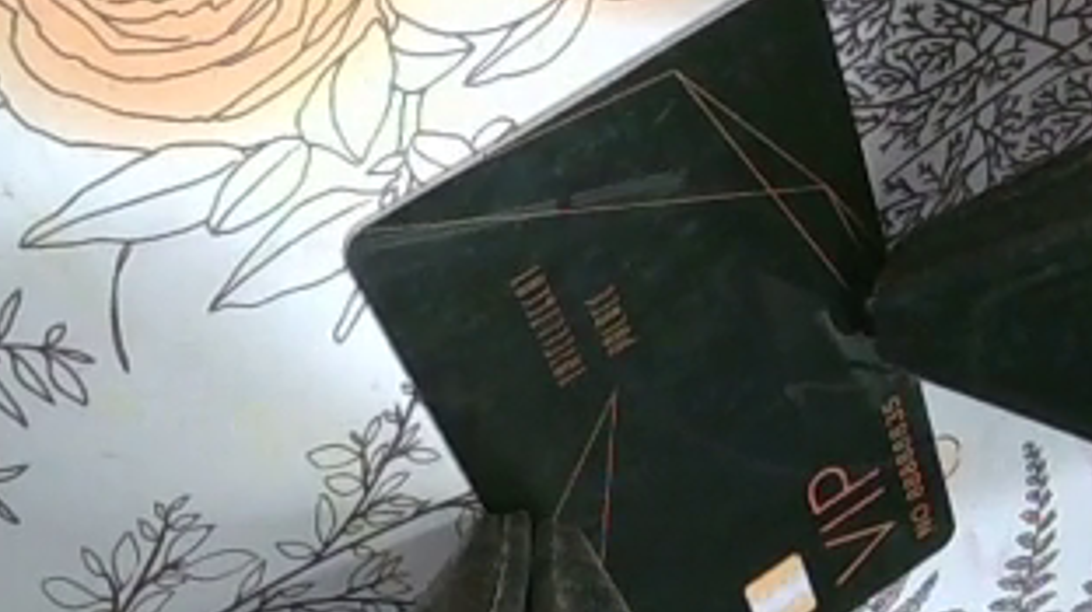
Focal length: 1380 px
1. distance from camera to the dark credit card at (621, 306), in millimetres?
Close to 143 mm.
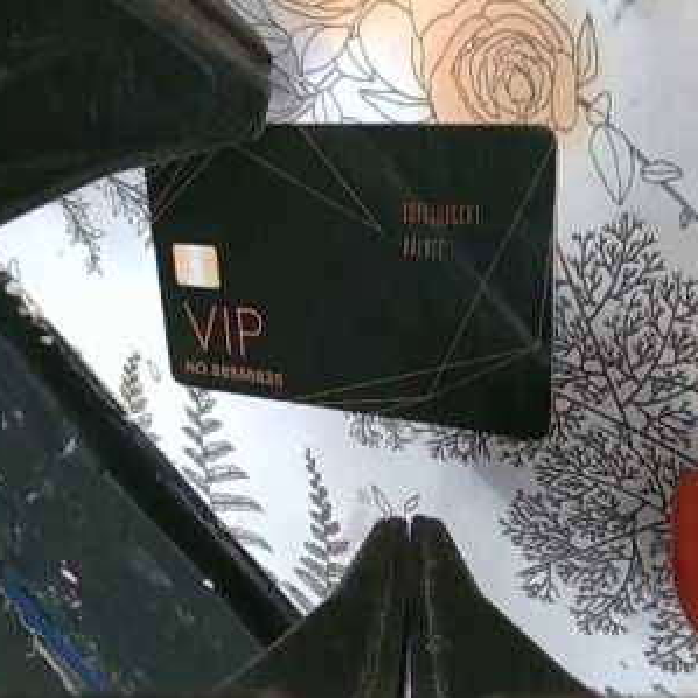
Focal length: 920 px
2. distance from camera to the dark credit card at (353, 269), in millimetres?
Close to 169 mm.
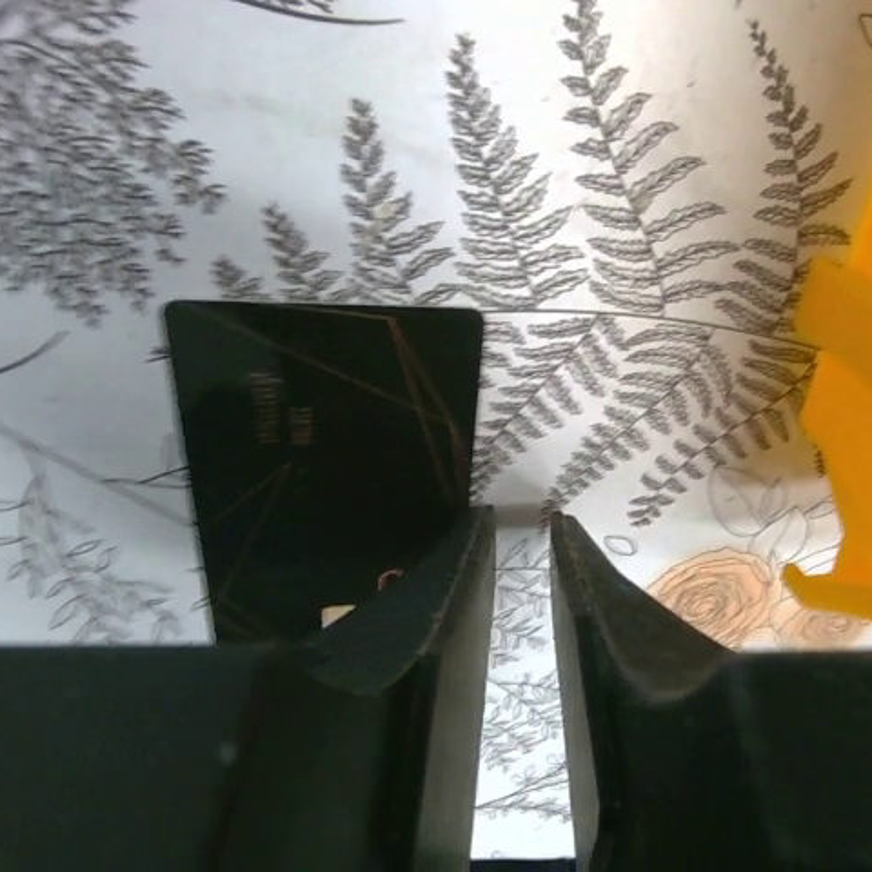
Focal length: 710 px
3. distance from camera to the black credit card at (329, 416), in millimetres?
Close to 132 mm.
